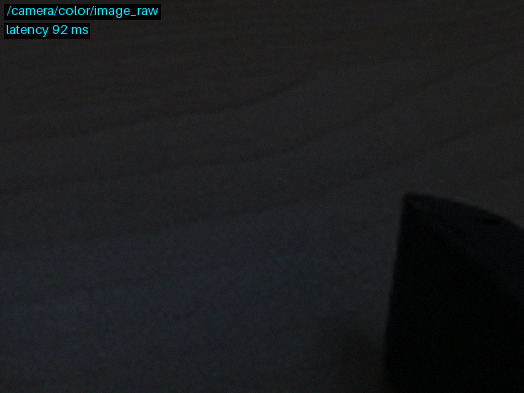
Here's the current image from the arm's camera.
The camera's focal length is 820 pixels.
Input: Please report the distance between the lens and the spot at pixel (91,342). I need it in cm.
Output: 10.7
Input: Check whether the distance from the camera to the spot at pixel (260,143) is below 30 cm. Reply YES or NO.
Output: YES.
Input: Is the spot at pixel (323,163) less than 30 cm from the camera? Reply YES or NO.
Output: YES.
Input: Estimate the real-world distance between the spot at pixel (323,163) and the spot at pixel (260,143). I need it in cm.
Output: 1.0
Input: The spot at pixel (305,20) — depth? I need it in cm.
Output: 14.4
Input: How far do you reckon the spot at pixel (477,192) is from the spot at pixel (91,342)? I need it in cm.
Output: 6.3
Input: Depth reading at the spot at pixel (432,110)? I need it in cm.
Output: 13.9
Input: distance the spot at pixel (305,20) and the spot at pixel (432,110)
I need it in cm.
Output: 2.6
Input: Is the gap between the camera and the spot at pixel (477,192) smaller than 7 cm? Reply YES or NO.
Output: NO.
